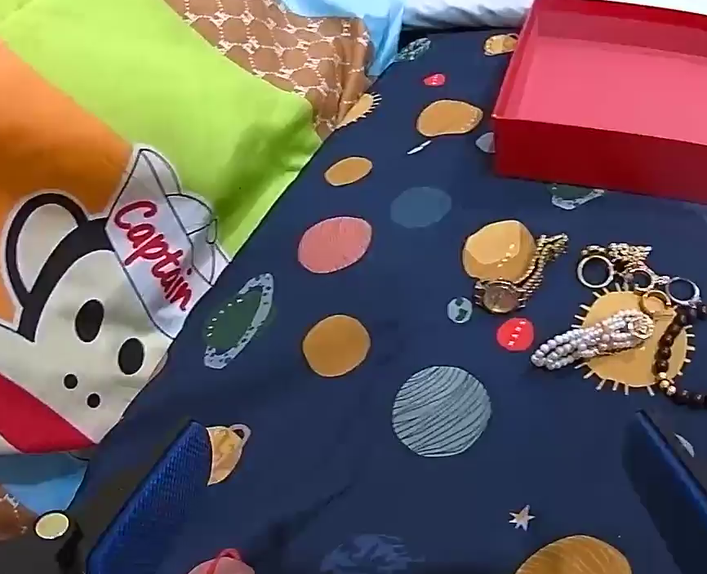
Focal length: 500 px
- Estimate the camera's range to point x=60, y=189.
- 25.7 cm
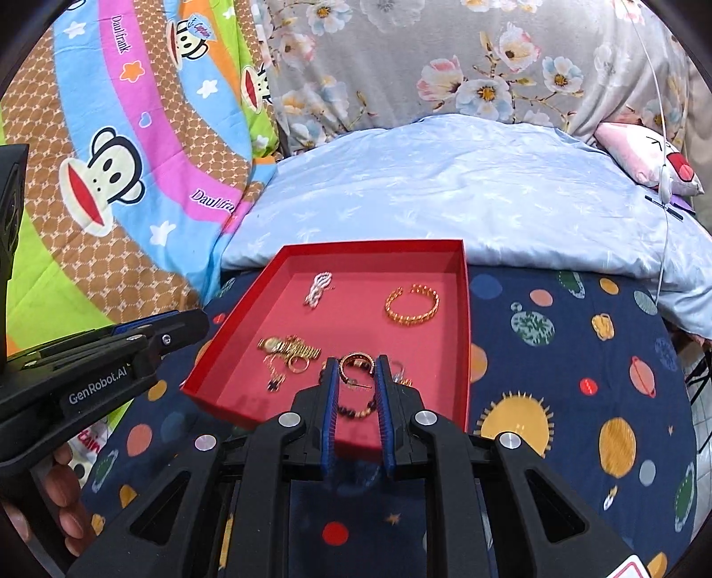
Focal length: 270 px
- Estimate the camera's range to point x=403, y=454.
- 6.7 cm
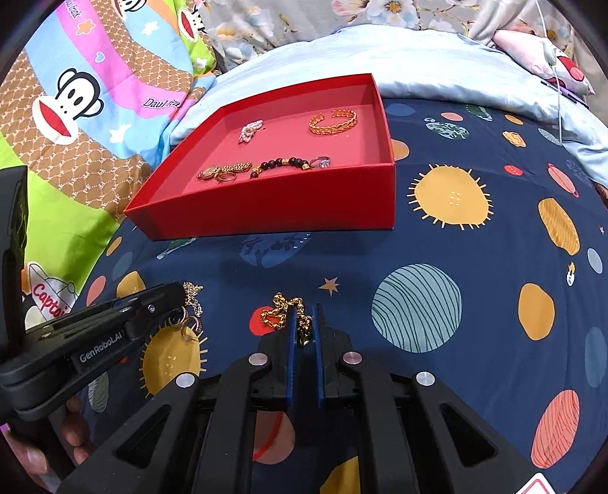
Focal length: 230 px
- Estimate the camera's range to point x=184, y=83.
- 44.9 cm
